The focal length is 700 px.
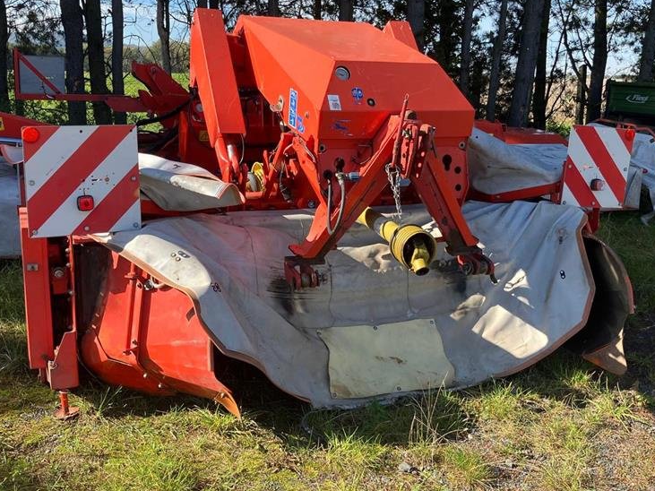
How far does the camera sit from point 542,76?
730 inches

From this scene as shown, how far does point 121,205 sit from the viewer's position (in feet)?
10.6

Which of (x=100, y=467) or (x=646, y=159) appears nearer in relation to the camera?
(x=100, y=467)

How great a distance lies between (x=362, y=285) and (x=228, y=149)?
113 cm

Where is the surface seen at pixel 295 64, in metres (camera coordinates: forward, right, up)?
(3.52, -0.16, 0.92)

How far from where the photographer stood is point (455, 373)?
11.2 ft

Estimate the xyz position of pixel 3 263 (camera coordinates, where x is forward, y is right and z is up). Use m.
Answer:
(5.27, -2.46, -0.14)

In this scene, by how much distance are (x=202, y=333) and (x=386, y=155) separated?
3.75ft

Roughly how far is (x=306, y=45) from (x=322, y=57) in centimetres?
31

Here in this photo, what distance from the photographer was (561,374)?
357 cm

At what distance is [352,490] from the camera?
2.58 m

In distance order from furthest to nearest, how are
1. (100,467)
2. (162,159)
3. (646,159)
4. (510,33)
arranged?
1. (510,33)
2. (646,159)
3. (162,159)
4. (100,467)

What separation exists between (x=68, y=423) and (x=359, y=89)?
1990 millimetres

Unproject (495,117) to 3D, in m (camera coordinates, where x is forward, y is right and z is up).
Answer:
(17.34, 4.19, 3.18)

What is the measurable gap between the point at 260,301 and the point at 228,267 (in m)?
0.25

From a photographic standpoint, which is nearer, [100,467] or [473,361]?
[100,467]

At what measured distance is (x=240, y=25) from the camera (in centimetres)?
431

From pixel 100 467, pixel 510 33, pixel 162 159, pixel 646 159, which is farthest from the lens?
pixel 510 33

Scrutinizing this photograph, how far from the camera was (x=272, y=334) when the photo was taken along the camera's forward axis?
3242 millimetres

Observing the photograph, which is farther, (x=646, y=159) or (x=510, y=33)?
(x=510, y=33)

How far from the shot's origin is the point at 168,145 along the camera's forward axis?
5.68 meters

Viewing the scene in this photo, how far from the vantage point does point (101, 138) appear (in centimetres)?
311

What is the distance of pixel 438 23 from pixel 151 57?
673 centimetres
